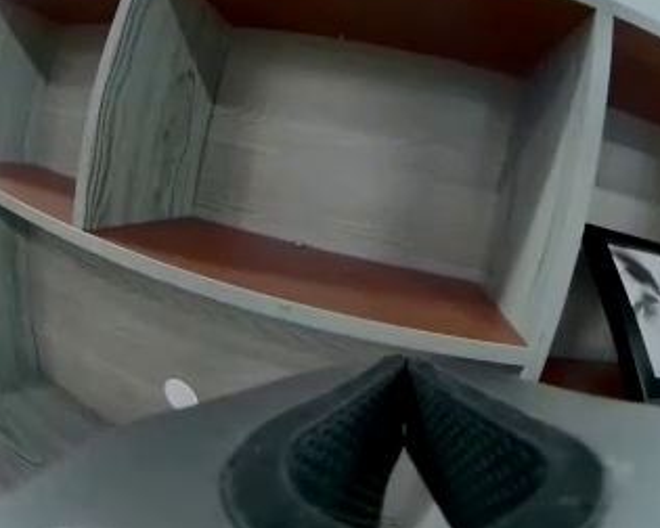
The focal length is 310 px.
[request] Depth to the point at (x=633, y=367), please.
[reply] About 0.148 m.
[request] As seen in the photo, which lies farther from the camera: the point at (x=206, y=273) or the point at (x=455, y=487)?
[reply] The point at (x=206, y=273).
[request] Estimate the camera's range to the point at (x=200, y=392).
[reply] About 0.379 m.
